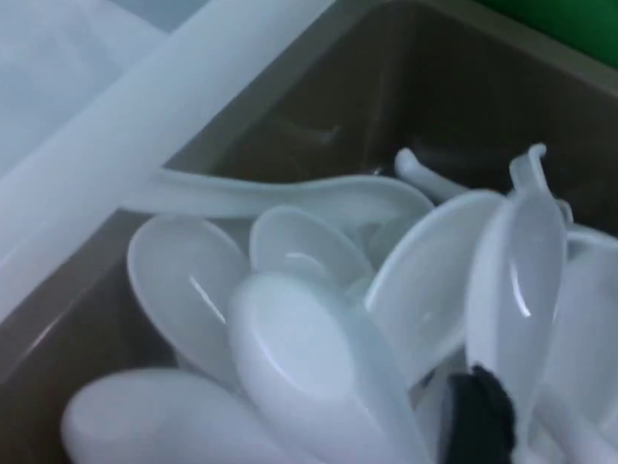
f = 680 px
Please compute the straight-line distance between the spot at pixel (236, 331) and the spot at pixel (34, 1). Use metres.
0.330 m

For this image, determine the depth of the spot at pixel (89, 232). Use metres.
0.190 m

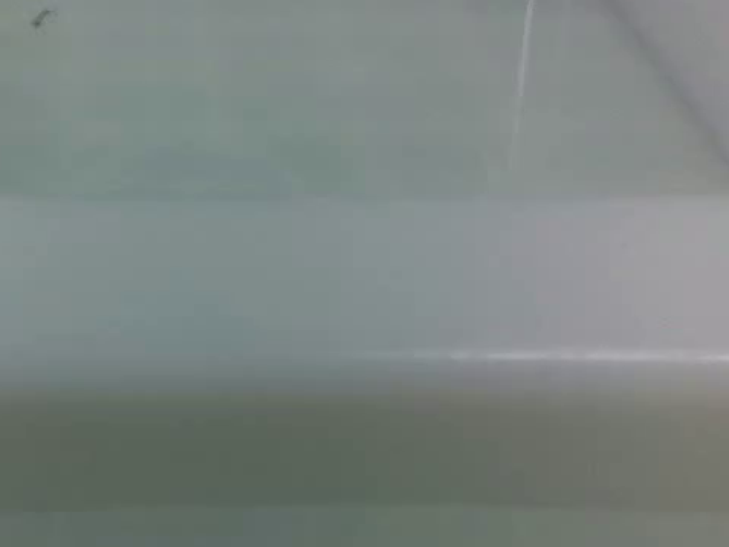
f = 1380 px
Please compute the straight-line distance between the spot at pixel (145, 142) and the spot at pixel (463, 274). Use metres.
0.326 m

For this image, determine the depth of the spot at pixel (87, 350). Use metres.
0.127 m

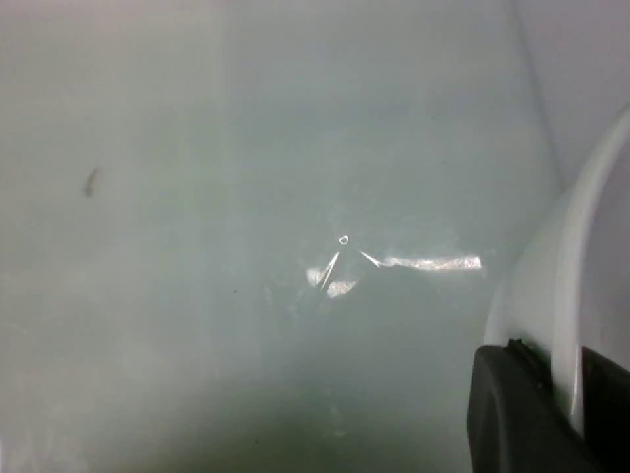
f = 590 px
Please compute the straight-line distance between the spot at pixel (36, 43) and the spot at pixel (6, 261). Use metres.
0.108 m

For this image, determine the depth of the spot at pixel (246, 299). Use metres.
0.265 m

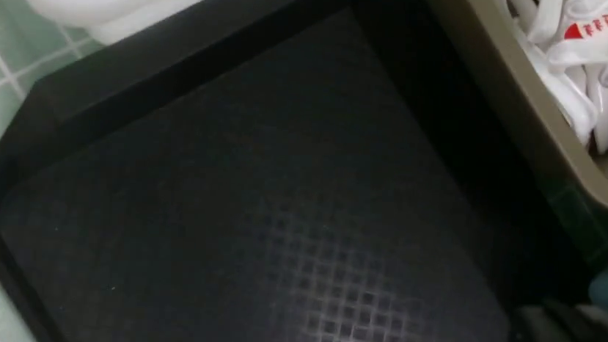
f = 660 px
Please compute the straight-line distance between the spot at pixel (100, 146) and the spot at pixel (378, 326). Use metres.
0.197 m

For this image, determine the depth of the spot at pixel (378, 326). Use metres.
0.406 m

